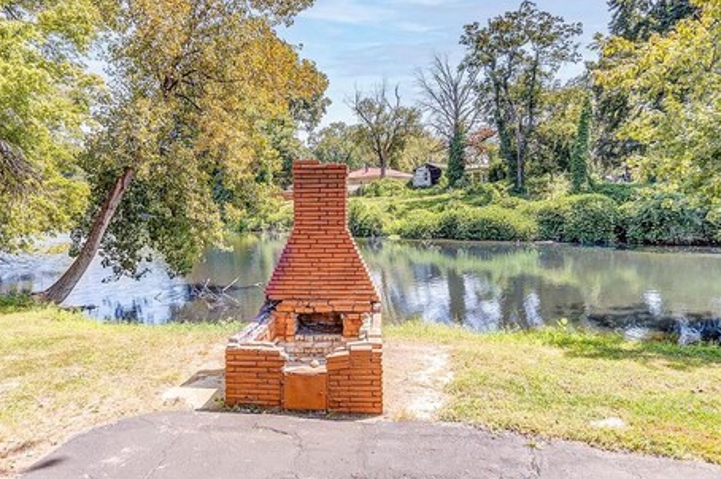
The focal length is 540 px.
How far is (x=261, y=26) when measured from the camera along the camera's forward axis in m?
13.1

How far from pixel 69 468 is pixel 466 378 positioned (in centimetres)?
389

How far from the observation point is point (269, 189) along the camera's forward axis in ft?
54.1

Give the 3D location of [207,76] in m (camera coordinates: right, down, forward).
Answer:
(-3.76, -3.99, 13.01)

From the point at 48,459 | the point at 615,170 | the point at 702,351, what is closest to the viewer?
the point at 48,459

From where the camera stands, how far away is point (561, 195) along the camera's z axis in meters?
30.9

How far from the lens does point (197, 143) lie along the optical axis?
12938mm

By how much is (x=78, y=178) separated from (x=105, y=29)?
3580mm

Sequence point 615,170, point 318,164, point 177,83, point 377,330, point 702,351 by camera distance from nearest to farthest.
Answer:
point 377,330, point 318,164, point 702,351, point 177,83, point 615,170

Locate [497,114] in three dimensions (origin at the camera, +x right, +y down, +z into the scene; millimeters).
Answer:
(9962, -9092, 38879)

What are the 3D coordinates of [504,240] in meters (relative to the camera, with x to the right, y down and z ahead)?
(8.02, 0.00, 30.31)

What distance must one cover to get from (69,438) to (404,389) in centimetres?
310

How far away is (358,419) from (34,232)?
8408 mm

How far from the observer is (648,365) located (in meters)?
7.17

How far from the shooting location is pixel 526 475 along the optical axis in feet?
12.6

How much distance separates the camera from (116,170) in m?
12.2

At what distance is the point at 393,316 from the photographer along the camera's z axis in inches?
594

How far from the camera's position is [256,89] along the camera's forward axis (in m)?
13.3

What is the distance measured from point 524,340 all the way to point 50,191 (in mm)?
8633

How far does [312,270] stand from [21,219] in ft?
19.9

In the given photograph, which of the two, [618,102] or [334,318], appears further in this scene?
[618,102]

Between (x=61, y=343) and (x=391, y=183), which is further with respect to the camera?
(x=391, y=183)

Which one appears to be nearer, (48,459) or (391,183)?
(48,459)
